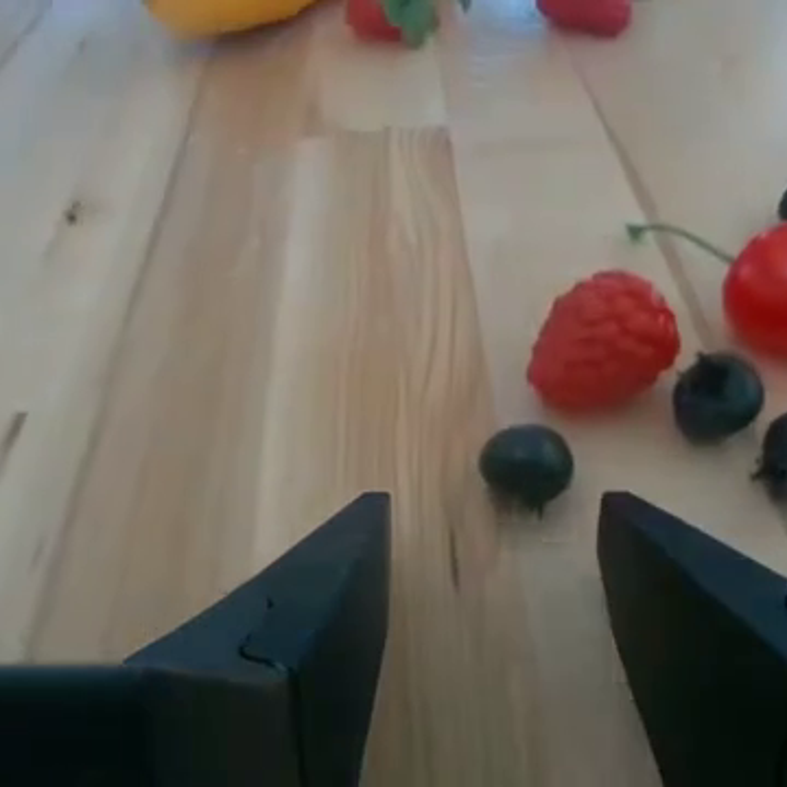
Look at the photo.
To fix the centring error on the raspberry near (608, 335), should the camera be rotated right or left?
right
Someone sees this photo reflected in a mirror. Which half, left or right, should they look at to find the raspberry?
left
